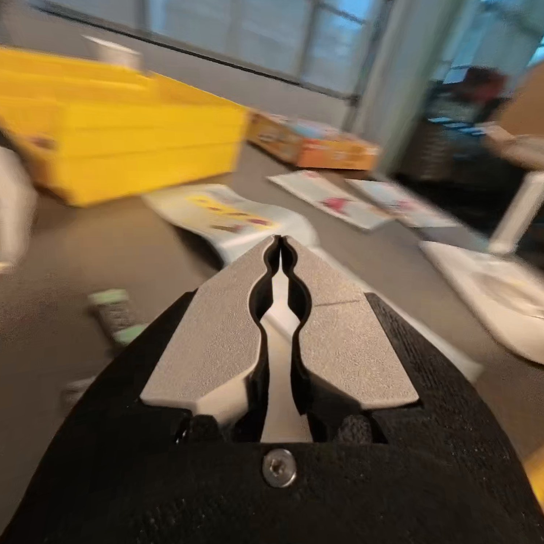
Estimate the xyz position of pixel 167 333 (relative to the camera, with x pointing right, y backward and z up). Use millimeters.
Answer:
(-29, -83, -17)

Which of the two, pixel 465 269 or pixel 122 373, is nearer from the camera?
pixel 122 373

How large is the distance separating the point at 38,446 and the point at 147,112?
28.7cm

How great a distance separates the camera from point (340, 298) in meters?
0.093

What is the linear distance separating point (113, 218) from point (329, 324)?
0.296 m

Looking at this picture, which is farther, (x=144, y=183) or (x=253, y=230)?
(x=144, y=183)

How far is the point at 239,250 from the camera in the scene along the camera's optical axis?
279 millimetres

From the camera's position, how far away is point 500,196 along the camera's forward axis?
339.0cm

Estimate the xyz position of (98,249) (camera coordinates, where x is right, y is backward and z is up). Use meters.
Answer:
(-0.152, -0.264, 0.021)

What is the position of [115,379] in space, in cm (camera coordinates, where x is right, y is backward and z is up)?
(-3.7, -7.1, -2.5)

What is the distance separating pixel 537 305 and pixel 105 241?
0.485 meters

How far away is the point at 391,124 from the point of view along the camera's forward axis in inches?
129.76

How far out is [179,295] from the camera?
0.243m

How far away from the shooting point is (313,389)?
71mm

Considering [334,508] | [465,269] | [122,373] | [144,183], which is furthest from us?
[465,269]

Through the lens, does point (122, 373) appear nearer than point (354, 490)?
No

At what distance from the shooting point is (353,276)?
0.322m

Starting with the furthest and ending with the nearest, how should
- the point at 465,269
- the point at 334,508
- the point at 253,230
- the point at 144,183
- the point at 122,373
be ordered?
the point at 465,269, the point at 144,183, the point at 253,230, the point at 122,373, the point at 334,508

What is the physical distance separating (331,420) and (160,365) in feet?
0.145

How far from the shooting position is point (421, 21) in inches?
111.34

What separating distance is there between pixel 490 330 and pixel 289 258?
29.0 centimetres

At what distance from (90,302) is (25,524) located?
191mm

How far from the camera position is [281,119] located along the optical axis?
672 millimetres
